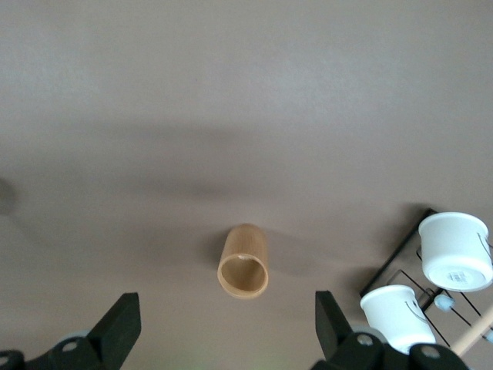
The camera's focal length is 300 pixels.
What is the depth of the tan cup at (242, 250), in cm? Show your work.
Physical size ≈ 14.0 cm
Opposite edges: (242, 224), (242, 298)
Size in pixels = 298 − 224 = 74 px
Depth = focal length × physical size ÷ size in pixels = 300 × 14.0 ÷ 74 = 56.8 cm
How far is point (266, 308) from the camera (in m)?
0.634
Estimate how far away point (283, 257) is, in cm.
60.0
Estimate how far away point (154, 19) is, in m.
0.487
